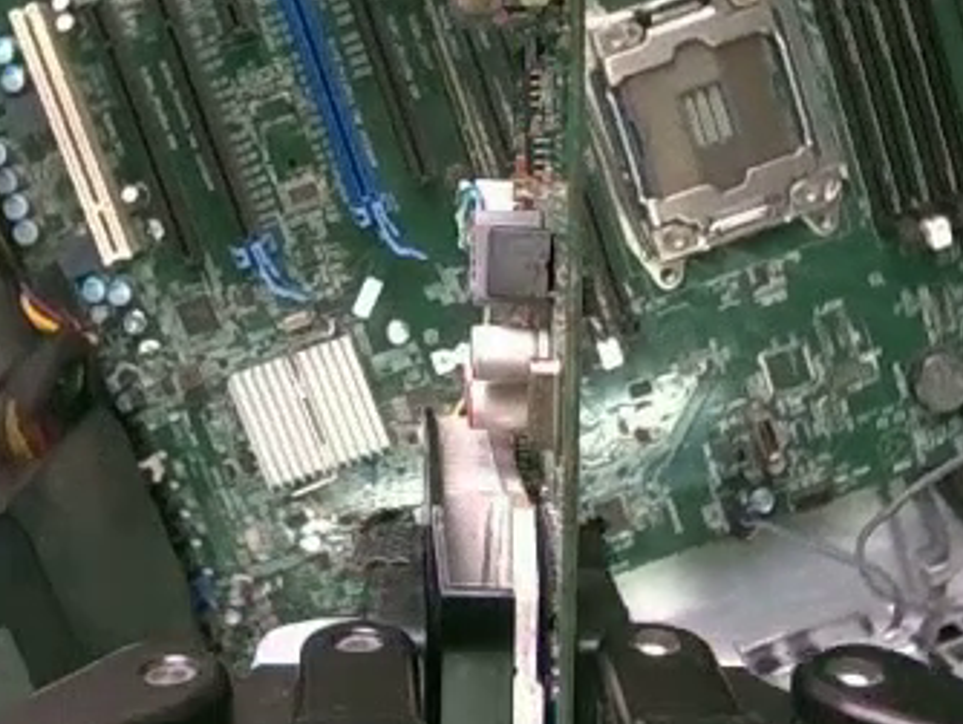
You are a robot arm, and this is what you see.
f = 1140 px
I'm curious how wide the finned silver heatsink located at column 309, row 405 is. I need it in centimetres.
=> Approximately 4.4 centimetres.
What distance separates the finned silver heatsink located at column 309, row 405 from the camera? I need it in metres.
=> Approximately 0.380 metres.
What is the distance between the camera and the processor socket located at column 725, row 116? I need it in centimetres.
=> Approximately 37.6 centimetres.
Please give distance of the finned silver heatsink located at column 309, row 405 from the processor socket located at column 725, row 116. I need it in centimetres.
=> Approximately 16.8 centimetres.
